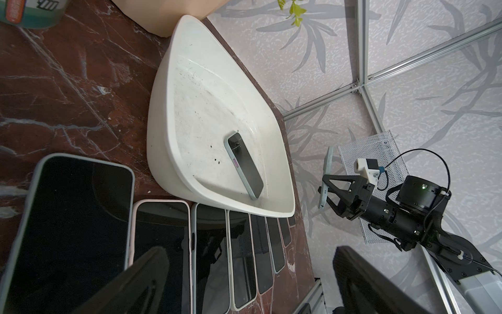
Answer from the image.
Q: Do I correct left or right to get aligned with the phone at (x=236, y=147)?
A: left
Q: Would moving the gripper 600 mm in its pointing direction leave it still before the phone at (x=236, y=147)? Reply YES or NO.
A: NO
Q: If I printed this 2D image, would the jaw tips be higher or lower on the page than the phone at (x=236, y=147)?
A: lower
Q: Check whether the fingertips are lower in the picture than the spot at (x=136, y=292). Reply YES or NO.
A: NO
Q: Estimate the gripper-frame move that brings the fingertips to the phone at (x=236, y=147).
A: left: 30 mm, down: 75 mm and forward: 299 mm
